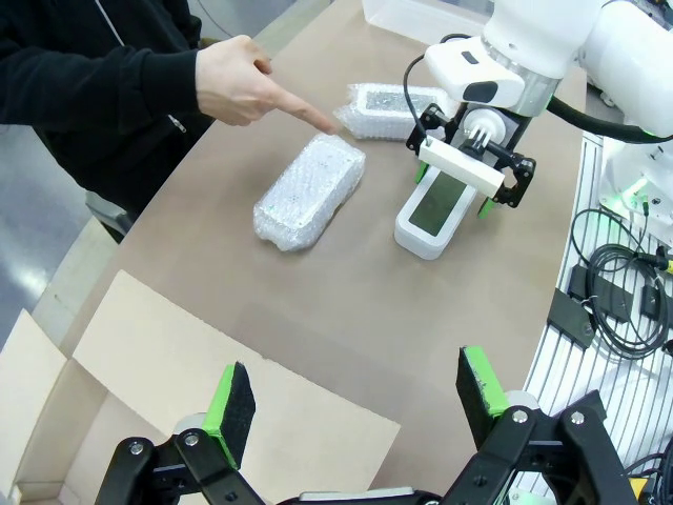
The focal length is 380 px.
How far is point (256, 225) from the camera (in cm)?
48.1
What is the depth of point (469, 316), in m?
0.459
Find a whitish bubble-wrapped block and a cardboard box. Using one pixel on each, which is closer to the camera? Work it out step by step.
Whitish bubble-wrapped block: at (292, 215), depth ≈ 46.9 cm
Cardboard box: at (145, 367), depth ≈ 34.3 cm
Comparison: 34.3 < 46.9
Closer to the camera: cardboard box
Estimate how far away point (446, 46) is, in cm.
30.0
